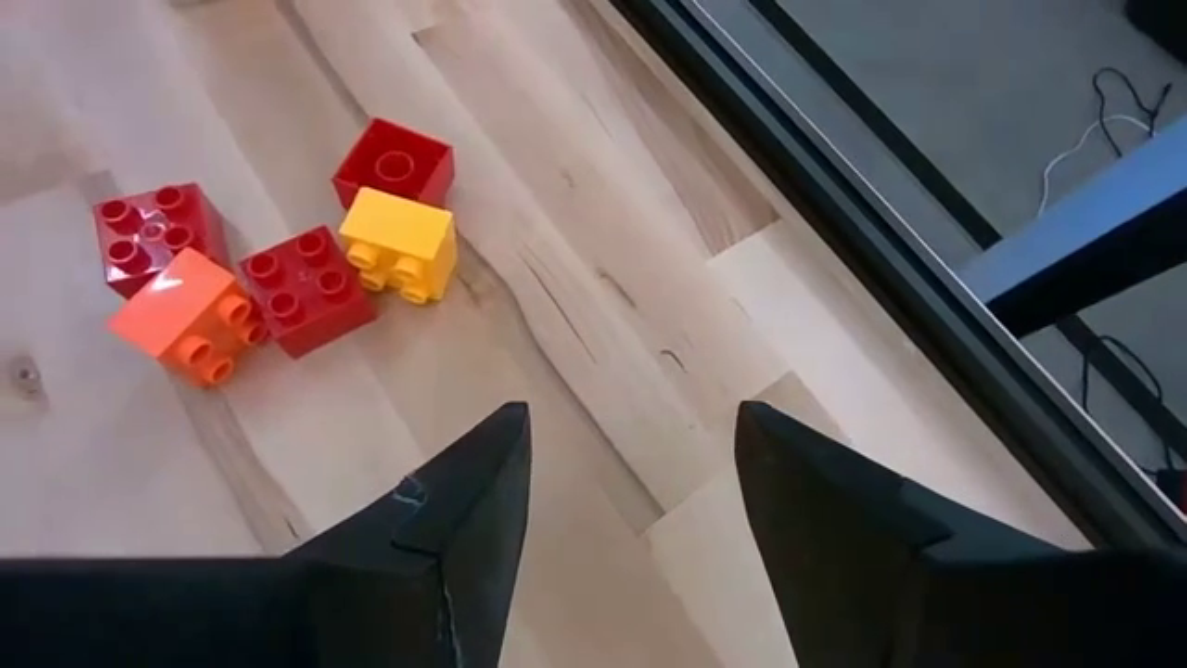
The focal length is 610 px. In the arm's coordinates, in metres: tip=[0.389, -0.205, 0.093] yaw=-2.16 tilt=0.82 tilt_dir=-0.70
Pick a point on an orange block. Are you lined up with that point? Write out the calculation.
Orange block: pixel (191, 321)
Where the gripper would land, going straight down: (586, 520)
Gap right in the image ≈ -0.121 m
Gap up in the image ≈ 0.048 m
Image right, in the arm's axes = (cos(yaw), sin(yaw)) = (cos(-2.16), sin(-2.16)) = (-0.556, -0.831)
Image up, in the arm's axes = (-sin(yaw), cos(yaw)) = (0.831, -0.556)
Move = gap right × image right + gap up × image up = -0.121 × (-0.556, -0.831) + 0.048 × (0.831, -0.556) = (0.107, 0.074) m
New position = tip + move = (0.389, -0.205) + (0.107, 0.074) = (0.496, -0.131) m
Distance to move = √(0.107² + 0.074²) = 0.130 m
Lined up (within 0.02 m)? 0.130 ≥ 0.02, so no
